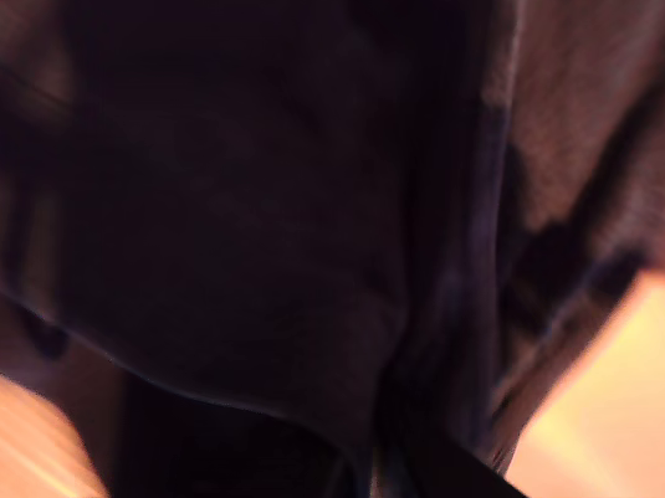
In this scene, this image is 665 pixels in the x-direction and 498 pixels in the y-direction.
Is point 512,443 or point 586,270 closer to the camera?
point 586,270

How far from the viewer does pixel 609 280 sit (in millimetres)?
135

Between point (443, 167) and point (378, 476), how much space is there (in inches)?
2.73

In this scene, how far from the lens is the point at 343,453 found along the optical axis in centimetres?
9.2

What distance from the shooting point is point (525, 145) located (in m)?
0.129

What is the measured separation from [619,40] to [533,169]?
0.031 metres

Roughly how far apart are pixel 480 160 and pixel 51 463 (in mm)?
159

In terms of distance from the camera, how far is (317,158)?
0.138m

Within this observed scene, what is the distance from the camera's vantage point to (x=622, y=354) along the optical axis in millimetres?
142

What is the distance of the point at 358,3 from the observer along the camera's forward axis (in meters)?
0.122

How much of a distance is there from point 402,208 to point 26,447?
0.459 ft

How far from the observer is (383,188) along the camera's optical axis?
137 mm

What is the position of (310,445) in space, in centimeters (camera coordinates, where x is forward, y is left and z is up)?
(9.3, 0.4, -3.3)

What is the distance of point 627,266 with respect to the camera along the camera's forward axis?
0.133 metres

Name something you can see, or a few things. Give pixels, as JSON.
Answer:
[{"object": "dark underwear", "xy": [243, 219]}]

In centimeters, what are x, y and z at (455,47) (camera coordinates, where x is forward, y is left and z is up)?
(12.0, -2.6, 4.3)

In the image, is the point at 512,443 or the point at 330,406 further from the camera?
the point at 512,443

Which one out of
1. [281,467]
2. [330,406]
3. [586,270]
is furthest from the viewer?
[586,270]
